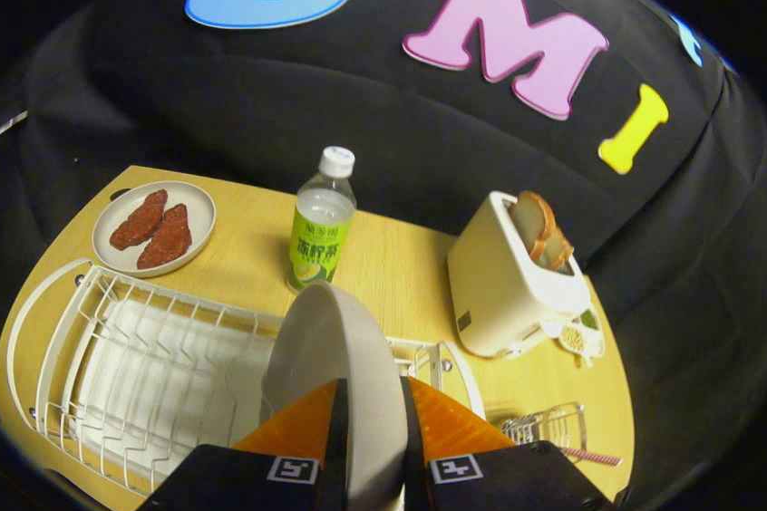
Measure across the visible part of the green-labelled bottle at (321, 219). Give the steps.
Physical size ≈ 5.4 cm
Edge pixels: (294, 215), (351, 224)
Apparent size = √((351 - 294)² + (224 - 215)²) = 58 px
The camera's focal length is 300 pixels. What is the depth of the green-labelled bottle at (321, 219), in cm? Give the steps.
Distance from the camera = focal length × physical size / apparent size = 300 × 5.4 / 58 = 27.9 cm
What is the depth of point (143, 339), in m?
0.231
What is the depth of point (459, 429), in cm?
8.8
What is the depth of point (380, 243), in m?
0.467
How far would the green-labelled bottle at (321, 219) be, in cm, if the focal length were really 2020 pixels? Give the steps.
Distance from the camera = focal length × physical size / apparent size = 2020 × 5.4 / 58 = 188.1 cm
